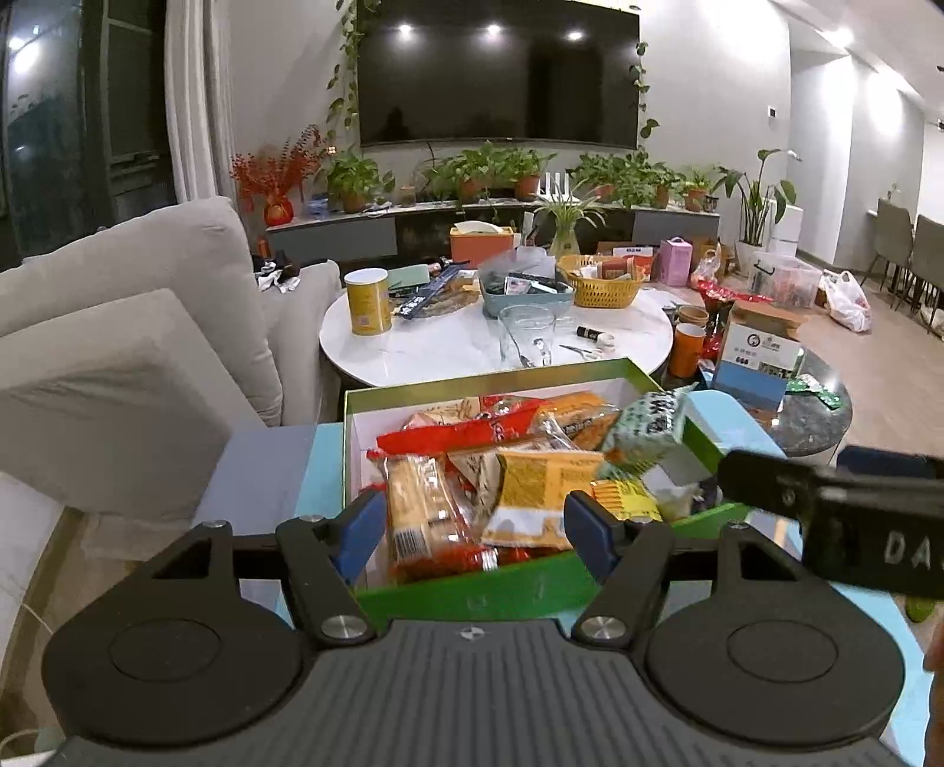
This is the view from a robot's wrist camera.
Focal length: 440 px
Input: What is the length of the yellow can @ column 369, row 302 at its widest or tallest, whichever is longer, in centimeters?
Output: It measures roughly 13.2 centimetres.
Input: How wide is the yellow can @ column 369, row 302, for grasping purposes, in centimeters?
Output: That'd be about 7.8 centimetres.
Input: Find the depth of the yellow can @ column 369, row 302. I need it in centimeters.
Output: Depth: 81.3 centimetres.
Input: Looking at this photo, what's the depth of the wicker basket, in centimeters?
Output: Close to 90.4 centimetres.
